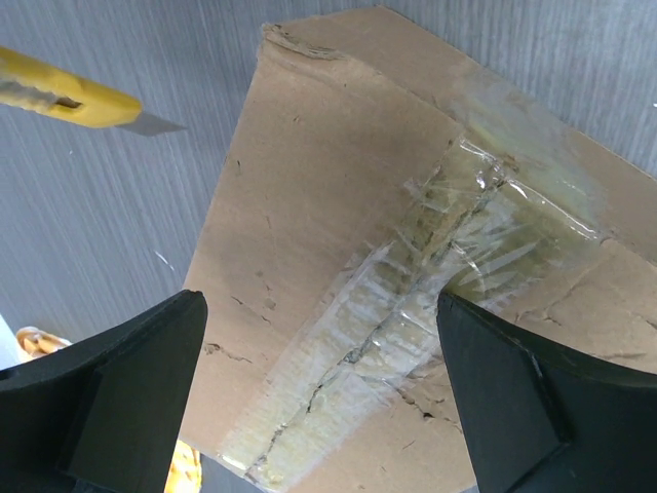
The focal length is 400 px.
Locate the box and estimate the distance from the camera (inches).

[307, 204], 5.6 inches

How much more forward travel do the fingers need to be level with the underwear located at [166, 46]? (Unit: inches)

no underwear in this image

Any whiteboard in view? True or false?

false

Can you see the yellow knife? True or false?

true

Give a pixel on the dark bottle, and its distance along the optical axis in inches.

dark bottle not visible

